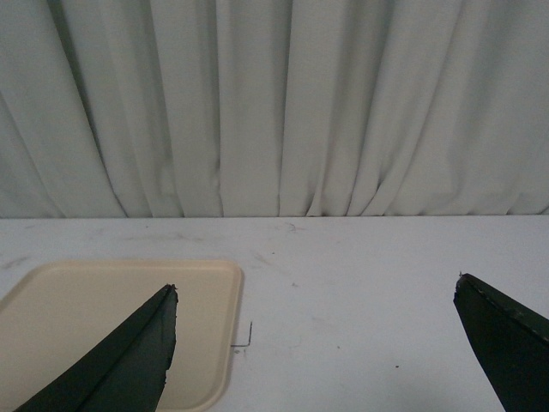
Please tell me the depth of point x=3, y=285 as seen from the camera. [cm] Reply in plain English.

Point x=3, y=285 appears at a camera distance of 48.4 cm.

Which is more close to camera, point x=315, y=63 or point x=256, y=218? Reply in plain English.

Between point x=315, y=63 and point x=256, y=218, the lens is nearest to point x=315, y=63.

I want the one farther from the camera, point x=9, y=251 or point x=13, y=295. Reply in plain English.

From the camera's viewpoint, the farther of point x=9, y=251 and point x=13, y=295 is point x=9, y=251.

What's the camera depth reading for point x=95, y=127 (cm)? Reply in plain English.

The estimated depth of point x=95, y=127 from the camera is 52.6 cm.

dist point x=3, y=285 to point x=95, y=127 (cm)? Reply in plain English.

Point x=95, y=127 lies at a distance from point x=3, y=285 of about 26.4 cm.

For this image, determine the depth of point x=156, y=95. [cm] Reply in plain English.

Point x=156, y=95 is at a depth of 49.2 cm.

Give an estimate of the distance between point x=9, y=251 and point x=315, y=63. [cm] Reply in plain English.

The distance separating point x=9, y=251 and point x=315, y=63 is roughly 56.2 cm.

